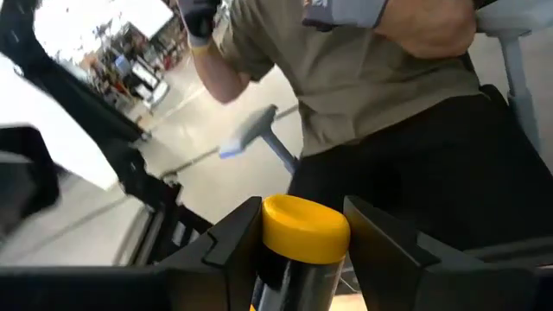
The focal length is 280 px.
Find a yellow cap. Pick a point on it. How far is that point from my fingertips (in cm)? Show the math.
Where the fingertips would meet: pixel (305, 207), depth ≈ 11.0 cm
Yellow cap: pixel (306, 229), depth ≈ 8.6 cm
Forward = object depth − fingertip depth = 8.6 − 11.0 = -2.4 cm
Right of the fingertips ≈ -0.2 cm
Down from the fingertips ≈ 0.3 cm
Distance = √(forward² + right² + down²) = √((-2.4)² + (-0.2)² + 0.3²) = 2.4 cm
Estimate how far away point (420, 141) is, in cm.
49.1
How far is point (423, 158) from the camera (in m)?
0.477
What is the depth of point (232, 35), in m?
0.606
